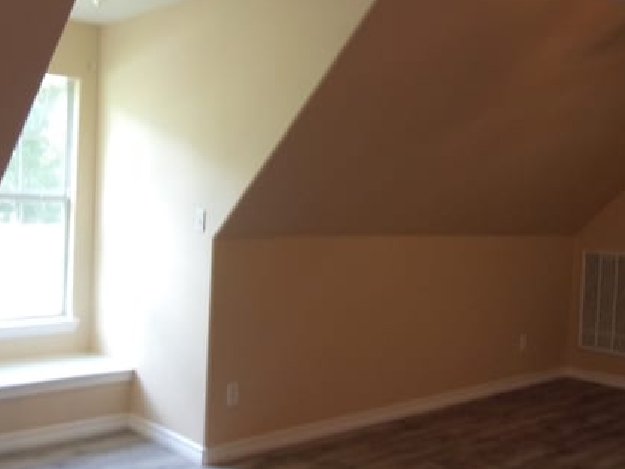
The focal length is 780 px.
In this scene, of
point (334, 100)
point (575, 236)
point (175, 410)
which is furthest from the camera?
point (575, 236)

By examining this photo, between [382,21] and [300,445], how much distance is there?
2.23m

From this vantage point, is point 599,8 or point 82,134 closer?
point 599,8

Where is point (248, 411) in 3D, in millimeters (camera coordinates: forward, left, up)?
(3945, 325, -898)

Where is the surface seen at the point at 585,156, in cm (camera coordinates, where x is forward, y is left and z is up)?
(506, -174, 50)

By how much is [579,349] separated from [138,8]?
13.6 ft

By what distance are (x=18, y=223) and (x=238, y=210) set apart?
1.48 m

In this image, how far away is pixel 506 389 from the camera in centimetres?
556

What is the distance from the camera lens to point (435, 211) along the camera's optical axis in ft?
15.2

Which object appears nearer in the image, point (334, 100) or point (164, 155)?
point (334, 100)

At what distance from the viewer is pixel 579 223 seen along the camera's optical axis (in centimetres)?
595

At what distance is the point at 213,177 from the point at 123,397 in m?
1.39

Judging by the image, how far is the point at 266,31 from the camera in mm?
3433

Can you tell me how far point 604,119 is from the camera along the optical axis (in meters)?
4.74

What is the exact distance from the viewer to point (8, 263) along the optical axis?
428 centimetres

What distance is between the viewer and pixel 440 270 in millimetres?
5017

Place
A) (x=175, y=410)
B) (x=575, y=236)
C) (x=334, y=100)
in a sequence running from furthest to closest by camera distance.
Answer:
(x=575, y=236)
(x=175, y=410)
(x=334, y=100)

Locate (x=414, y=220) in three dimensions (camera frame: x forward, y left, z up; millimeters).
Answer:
(4620, -600, 83)

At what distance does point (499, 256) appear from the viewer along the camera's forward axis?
5.49 metres

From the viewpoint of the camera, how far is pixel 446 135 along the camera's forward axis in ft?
13.1

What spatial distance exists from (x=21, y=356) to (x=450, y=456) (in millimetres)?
2382

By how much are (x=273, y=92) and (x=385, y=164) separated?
2.63 feet

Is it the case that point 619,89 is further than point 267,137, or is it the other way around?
point 619,89
